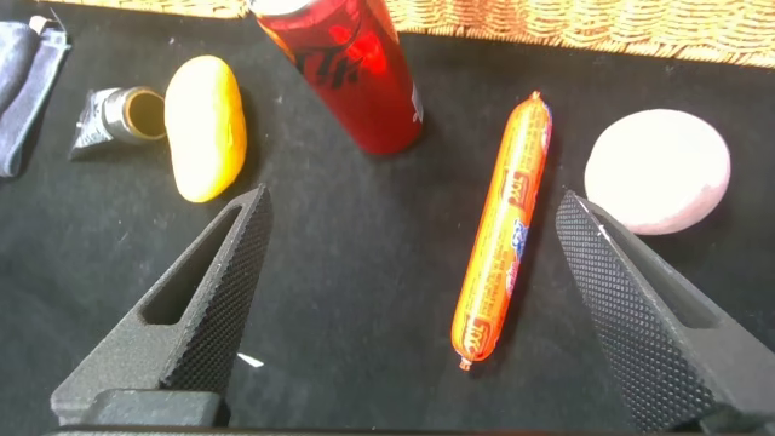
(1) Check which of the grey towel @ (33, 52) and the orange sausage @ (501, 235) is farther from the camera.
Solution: grey towel
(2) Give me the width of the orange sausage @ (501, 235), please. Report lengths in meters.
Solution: 0.027
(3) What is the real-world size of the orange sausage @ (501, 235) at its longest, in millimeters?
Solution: 172
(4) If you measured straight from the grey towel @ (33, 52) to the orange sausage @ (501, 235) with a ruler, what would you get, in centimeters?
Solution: 53.0
